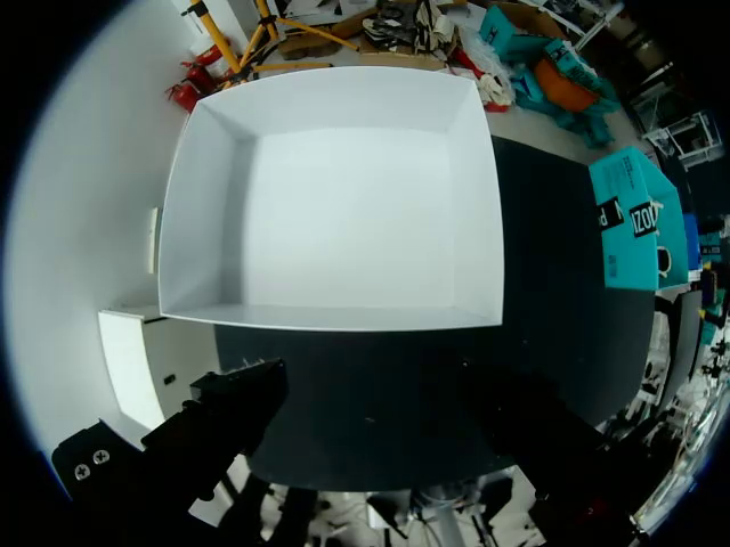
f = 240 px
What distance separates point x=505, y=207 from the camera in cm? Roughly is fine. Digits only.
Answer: 34
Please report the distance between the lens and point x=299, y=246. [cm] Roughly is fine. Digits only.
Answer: 34
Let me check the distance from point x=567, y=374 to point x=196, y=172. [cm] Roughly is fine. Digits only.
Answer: 75
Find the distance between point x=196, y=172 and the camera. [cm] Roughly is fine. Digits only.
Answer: 25
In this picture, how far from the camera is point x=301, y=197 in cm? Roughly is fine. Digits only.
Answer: 34
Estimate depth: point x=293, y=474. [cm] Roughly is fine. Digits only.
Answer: 35
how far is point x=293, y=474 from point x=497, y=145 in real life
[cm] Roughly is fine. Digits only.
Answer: 74
